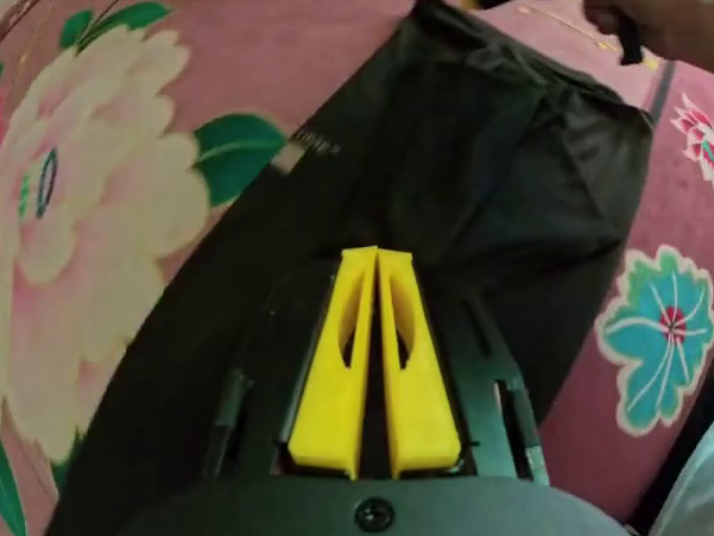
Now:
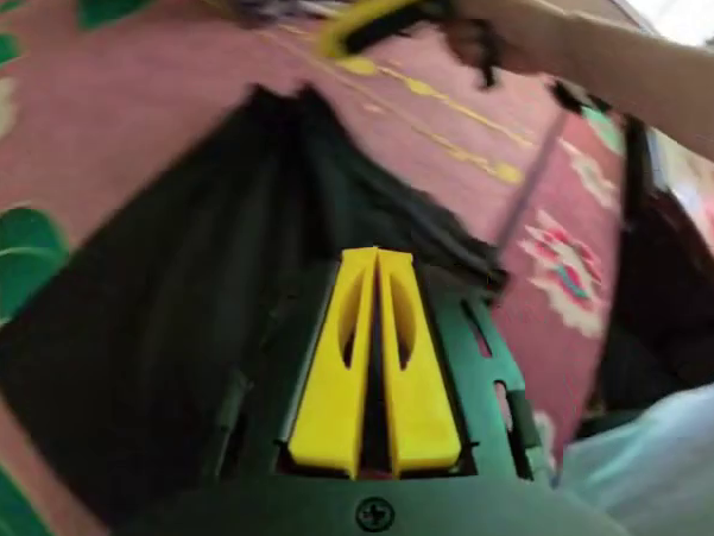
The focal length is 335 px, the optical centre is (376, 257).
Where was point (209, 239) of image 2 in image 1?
[424, 110]
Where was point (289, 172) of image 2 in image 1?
[475, 58]
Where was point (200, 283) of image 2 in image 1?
[425, 142]
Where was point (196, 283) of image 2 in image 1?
[422, 142]
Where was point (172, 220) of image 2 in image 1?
[388, 99]
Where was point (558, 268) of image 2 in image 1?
[704, 145]
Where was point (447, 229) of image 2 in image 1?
[613, 100]
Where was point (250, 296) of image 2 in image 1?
[469, 149]
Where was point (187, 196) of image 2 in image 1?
[395, 81]
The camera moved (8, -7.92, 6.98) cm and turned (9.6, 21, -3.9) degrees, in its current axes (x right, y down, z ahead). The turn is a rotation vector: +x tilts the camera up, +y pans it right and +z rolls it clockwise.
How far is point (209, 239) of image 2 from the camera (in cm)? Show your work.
Match in image 1: (424, 110)
Lens distortion: too large to triangulate
Estimated depth ~ 27.2 cm
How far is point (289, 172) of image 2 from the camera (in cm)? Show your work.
Match in image 1: (475, 58)
Lens distortion: too large to triangulate
Estimated depth ~ 32.4 cm
